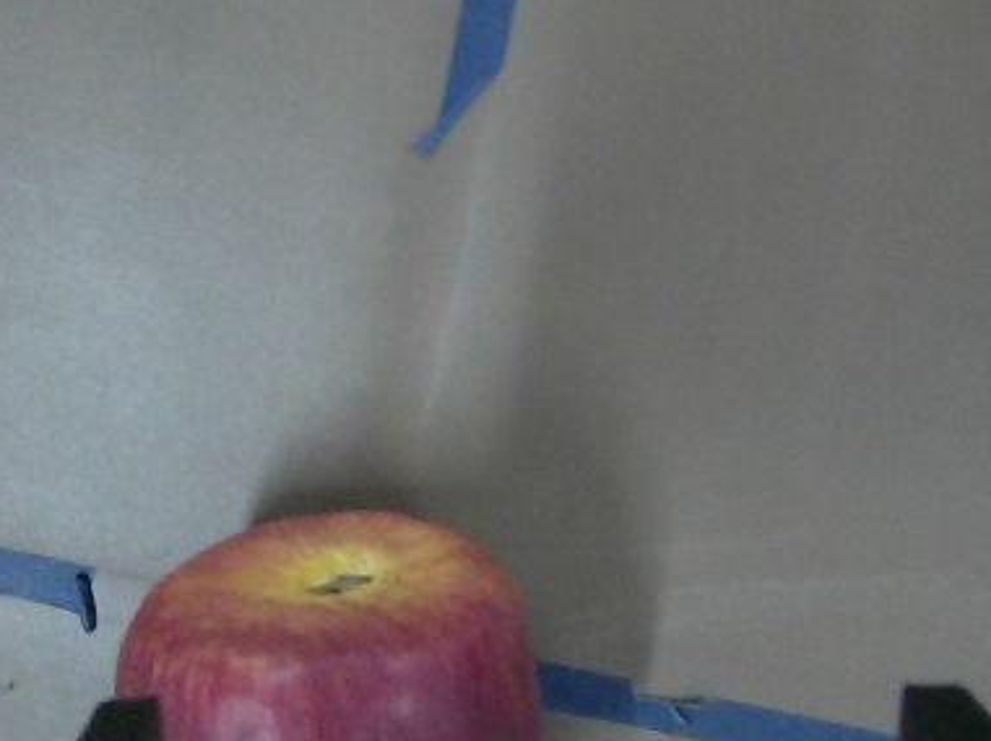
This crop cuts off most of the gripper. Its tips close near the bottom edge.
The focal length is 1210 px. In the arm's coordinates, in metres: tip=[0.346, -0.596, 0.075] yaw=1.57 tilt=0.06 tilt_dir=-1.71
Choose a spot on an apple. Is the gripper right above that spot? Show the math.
Apple: at (334, 661)
Spot straight below the gripper: (519, 537)
Gap right in the picture ≈ -0.029 m
Gap up in the picture ≈ -0.004 m
Picture right, in the arm's axes = (cos(yaw), sin(yaw)) = (cos(1.57), sin(1.57)) = (0.001, 1.000)
Picture up, in the arm's axes = (-sin(yaw), cos(yaw)) = (-1.000, 0.001)
Move = gap right × picture right + gap up × picture up = -0.029 × (0.001, 1.000) + (-0.004) × (-1.000, 0.001) = (0.004, -0.029) m
Goal = tip + move = (0.346, -0.596) + (0.004, -0.029) = (0.350, -0.625) m
Length of the move = √(0.004² + (-0.029)²) = 0.029 m
Lined up (within 0.02 m)? 0.029 ≥ 0.02, so no
